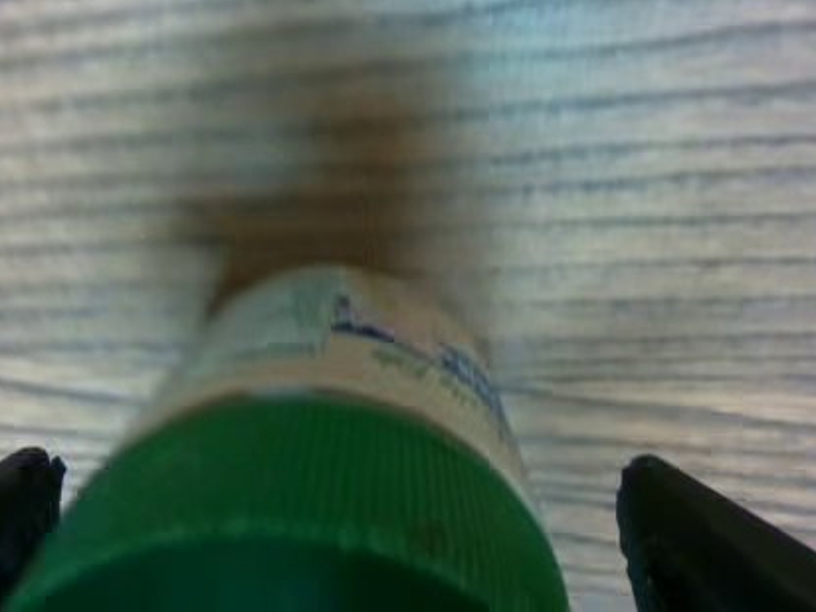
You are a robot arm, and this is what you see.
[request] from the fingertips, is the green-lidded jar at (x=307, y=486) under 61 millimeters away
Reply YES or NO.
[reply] YES
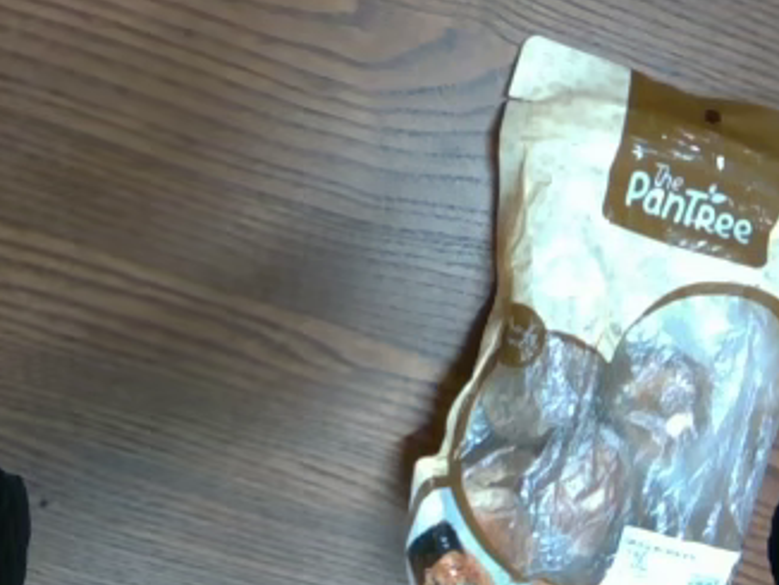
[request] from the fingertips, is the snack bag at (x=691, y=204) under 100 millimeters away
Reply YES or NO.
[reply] NO
